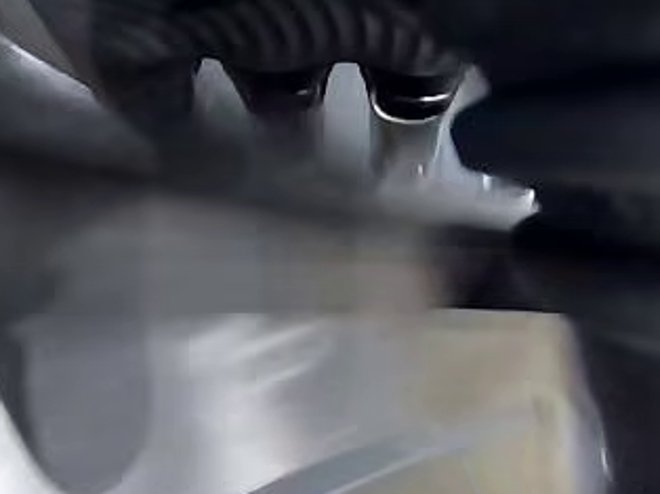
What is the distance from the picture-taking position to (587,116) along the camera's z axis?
5.8cm

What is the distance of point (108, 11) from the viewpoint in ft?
0.287

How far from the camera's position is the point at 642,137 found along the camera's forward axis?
0.178 feet

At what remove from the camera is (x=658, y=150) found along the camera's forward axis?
0.175ft

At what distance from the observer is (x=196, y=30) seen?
0.285ft

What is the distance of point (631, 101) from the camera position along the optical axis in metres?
0.055

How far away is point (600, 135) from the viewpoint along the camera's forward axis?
0.057 metres

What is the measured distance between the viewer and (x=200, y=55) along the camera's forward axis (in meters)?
0.099

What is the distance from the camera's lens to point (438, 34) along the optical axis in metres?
0.068
